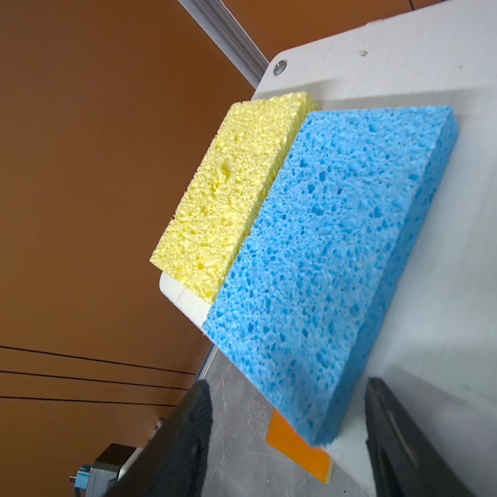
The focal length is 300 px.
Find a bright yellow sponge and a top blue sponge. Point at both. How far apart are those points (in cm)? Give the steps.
Bright yellow sponge: pixel (216, 211), depth ≈ 17.3 cm
Top blue sponge: pixel (293, 323), depth ≈ 11.4 cm
Offset in the image plane ≈ 6.1 cm
Depth offset = 17.3 - 11.4 = 5.9 cm
Distance = √(offset in the image plane² + depth offset²) = √(6.1² + 5.9²) = 8.5 cm
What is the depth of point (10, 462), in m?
0.497
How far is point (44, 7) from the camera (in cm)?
41.1
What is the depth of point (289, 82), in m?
0.215
